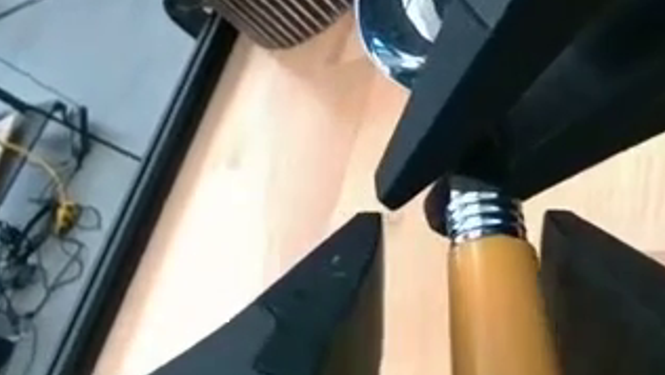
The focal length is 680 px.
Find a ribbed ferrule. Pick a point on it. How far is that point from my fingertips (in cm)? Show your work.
Where the fingertips would meet: at (466, 254), depth ≈ 11.0 cm
Ribbed ferrule: at (476, 207), depth ≈ 11.5 cm
Forward = object depth − fingertip depth = 11.5 − 11.0 = 0.5 cm
Right of the fingertips ≈ 0.2 cm
Down from the fingertips ≈ -0.7 cm
Straight-line distance = √(forward² + right² + down²) = √(0.5² + 0.2² + (-0.7)²) = 0.9 cm
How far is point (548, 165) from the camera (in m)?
0.12
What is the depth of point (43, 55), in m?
3.76
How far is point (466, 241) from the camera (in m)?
0.11
